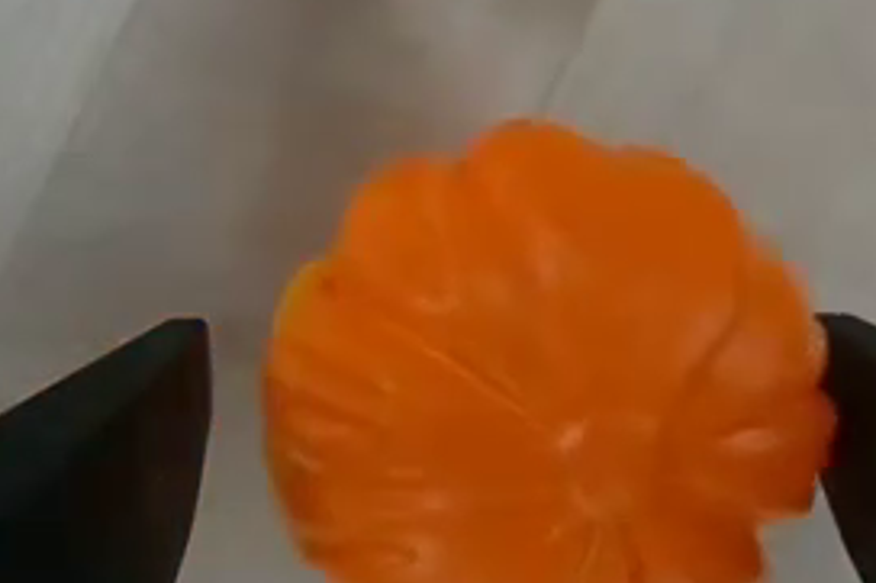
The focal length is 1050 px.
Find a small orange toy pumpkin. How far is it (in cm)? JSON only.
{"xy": [545, 407], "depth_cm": 8.8}
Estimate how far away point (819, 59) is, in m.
0.122
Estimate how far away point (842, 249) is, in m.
0.123
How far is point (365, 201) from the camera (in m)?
0.098
